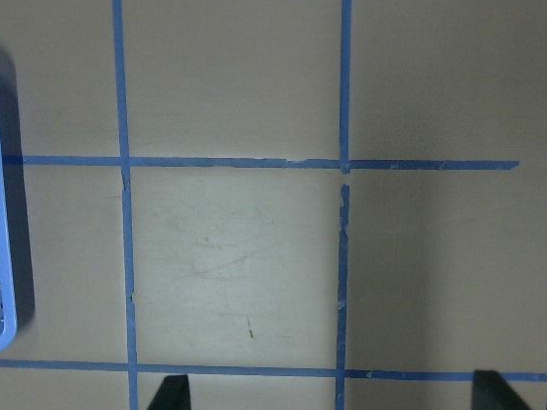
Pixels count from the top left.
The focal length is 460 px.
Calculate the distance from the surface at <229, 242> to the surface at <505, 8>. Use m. 0.378m
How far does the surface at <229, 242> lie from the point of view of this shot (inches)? 20.2in
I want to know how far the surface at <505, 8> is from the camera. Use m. 0.466m
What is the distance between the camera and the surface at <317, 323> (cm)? 51.6cm
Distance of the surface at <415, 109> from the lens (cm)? 48.3cm
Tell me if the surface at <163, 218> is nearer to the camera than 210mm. no
